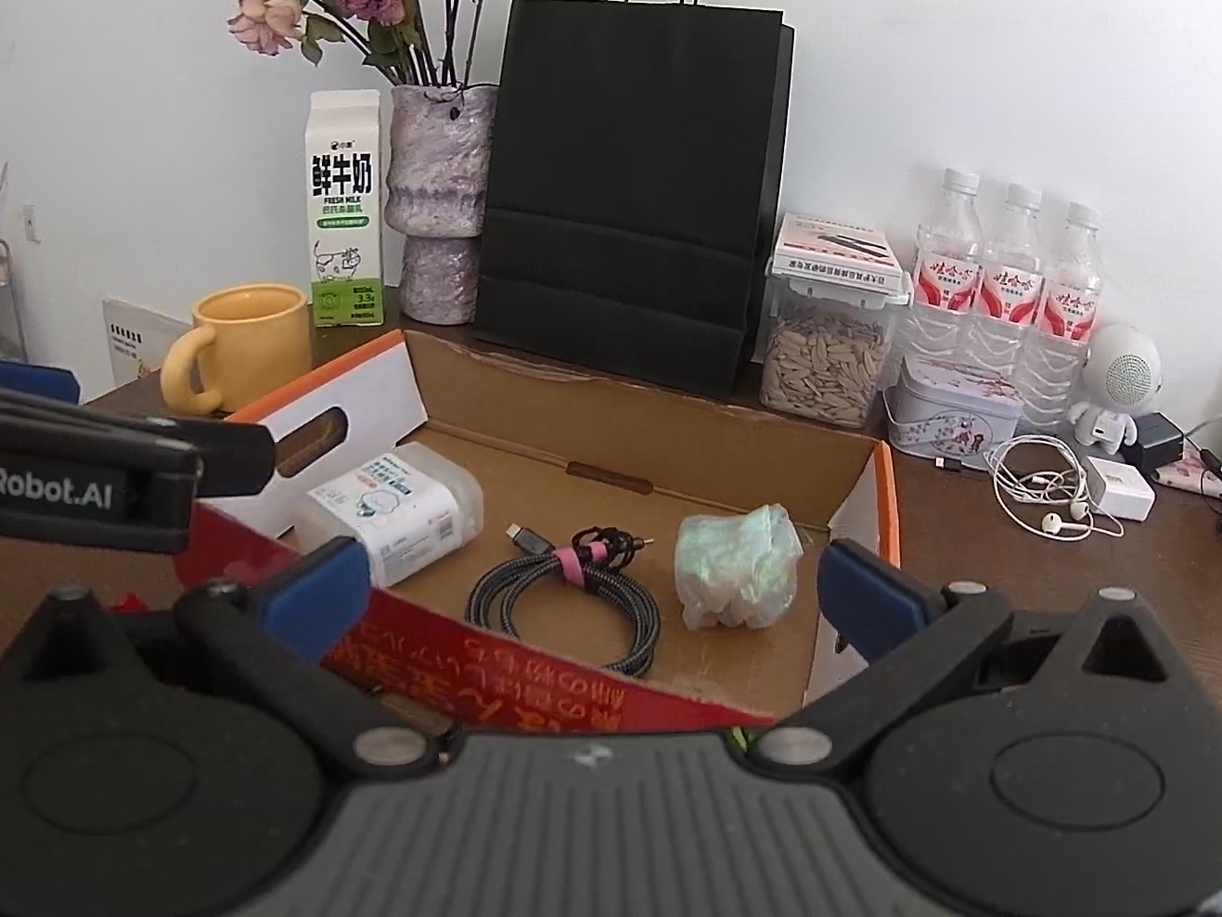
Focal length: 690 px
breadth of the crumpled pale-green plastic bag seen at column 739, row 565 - 58 millimetres
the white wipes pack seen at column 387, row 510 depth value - 322 millimetres
